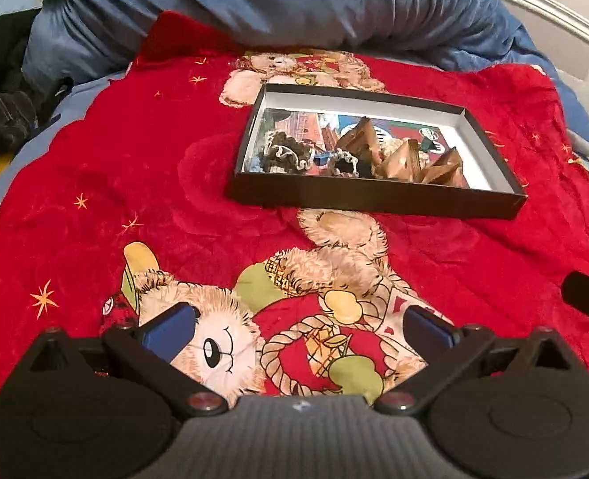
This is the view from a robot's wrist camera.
The Euclidean distance from the shallow black cardboard box at 376,201 to the red plush bear-print blanket at 128,174 measures twenty-seven centimetres.
The camera is separated from the red plush bear-print blanket at 128,174 by thirty-three centimetres.
The distance from the camera to the shallow black cardboard box at 376,201 comes out to thirty-two centimetres.
The 3D distance between pixel 316,365 and pixel 38,230 comes to twenty-nine centimetres.
From where the picture was taken, pixel 451,467 is about four centimetres away.
From the lens, pixel 333,2 is about fifty-four centimetres away.
From the viewpoint of this photo, pixel 316,365 is twenty-two centimetres away.
